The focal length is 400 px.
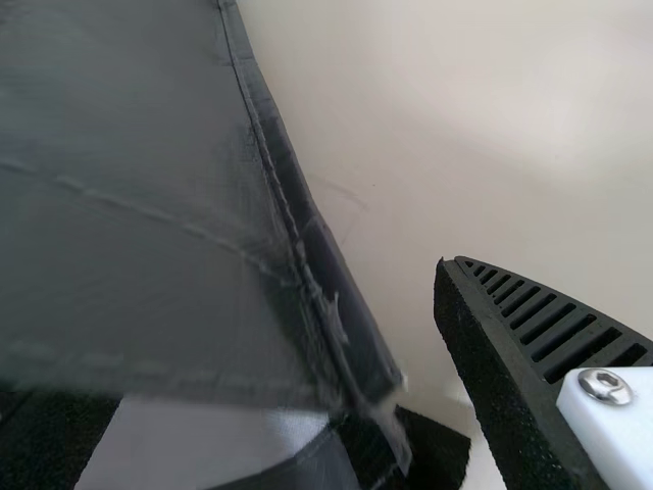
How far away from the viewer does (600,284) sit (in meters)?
0.12

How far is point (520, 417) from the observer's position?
0.216 ft

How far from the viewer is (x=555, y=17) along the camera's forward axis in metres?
0.16

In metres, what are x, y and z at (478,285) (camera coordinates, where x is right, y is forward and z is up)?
(0.037, 0.098, -0.010)

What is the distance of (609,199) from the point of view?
130 millimetres

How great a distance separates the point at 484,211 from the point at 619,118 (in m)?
0.05

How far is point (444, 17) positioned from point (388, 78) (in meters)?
0.04

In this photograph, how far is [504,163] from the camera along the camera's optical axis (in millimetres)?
150

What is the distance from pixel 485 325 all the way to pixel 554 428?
0.086 feet

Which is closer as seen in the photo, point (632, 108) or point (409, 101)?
point (632, 108)

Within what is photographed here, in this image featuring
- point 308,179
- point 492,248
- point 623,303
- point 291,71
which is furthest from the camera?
point 291,71

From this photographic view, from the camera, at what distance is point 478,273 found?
0.345 feet

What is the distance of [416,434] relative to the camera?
129mm

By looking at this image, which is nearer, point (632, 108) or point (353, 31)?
point (632, 108)

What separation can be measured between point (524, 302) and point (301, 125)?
0.489ft

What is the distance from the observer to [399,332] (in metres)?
0.15

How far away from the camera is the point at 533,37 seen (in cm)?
15.8

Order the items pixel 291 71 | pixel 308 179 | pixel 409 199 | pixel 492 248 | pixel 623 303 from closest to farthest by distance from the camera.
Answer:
1. pixel 623 303
2. pixel 492 248
3. pixel 409 199
4. pixel 308 179
5. pixel 291 71

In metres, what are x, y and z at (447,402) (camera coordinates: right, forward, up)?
(0.041, 0.137, -0.054)

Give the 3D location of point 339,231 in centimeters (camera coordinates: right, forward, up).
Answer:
(0.5, 17.7, 0.6)

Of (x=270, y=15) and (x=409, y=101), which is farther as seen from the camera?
(x=270, y=15)

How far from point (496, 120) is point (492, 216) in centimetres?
4.0
